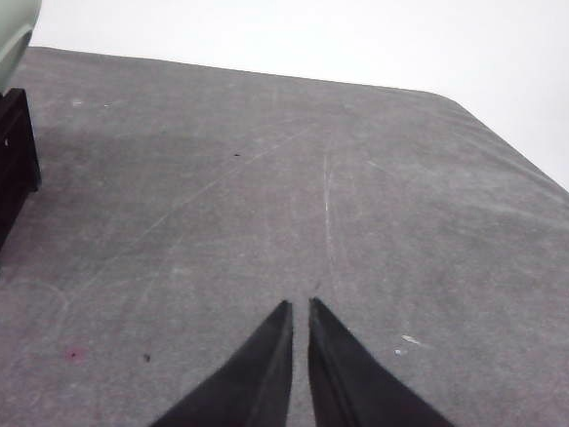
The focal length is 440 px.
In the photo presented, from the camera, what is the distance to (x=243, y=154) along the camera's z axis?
0.455 m

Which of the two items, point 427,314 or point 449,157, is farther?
point 449,157

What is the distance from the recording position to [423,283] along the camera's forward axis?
1.066 ft

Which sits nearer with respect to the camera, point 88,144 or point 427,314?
point 427,314

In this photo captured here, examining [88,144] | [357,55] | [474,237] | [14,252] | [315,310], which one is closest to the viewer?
[315,310]

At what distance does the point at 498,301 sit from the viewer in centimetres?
32.0

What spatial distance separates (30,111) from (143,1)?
0.258m

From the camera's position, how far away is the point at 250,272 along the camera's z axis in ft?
1.010

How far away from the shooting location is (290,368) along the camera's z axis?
115mm

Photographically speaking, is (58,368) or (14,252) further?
(14,252)

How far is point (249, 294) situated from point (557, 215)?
34.4cm

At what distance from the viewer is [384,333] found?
278 millimetres

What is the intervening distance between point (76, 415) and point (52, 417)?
10 millimetres

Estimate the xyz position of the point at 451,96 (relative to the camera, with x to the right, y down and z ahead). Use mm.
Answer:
(280, -198, 733)

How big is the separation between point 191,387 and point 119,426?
3.7cm

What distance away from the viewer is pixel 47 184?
14.14 inches

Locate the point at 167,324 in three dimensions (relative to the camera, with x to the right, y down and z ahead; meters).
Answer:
(-0.068, 0.064, 0.261)

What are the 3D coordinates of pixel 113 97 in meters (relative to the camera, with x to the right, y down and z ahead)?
(-0.199, -0.137, 0.525)

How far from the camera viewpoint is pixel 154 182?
0.385 metres

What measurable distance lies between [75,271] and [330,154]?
29.0 cm

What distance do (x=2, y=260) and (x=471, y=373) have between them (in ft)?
0.973

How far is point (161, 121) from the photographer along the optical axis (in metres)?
0.490

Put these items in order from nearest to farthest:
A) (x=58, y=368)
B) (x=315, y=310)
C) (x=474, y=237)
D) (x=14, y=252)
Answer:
1. (x=315, y=310)
2. (x=58, y=368)
3. (x=14, y=252)
4. (x=474, y=237)
